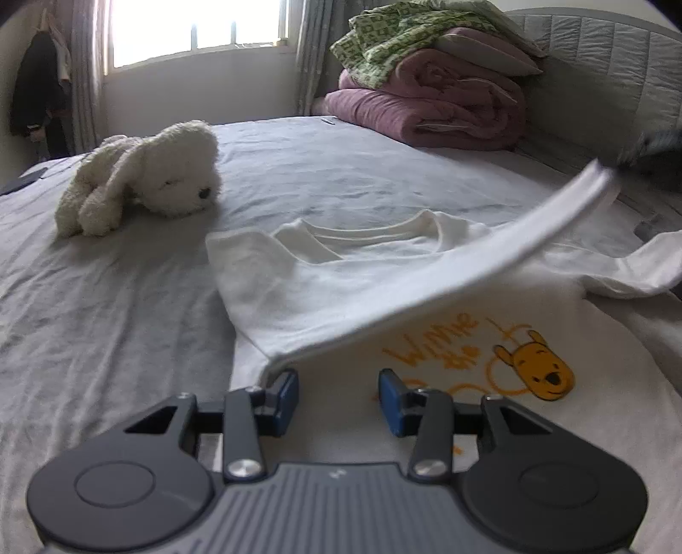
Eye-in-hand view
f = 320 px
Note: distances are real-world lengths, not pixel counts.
The spot at 355,149 and the spot at 105,118 sit about 212 centimetres from each other.
The depth of the spot at 86,181 is 35 centimetres.
In camera coordinates, the spot at 287,90 has a depth of 191 centimetres.
In terms of distance to the camera, between the spot at 265,128 and the spot at 91,257 the larger belongs to the spot at 265,128.
The spot at 355,149 appears at a camera distance of 68 centimetres.
The camera sees the spot at 105,118 at a depth of 154 centimetres.
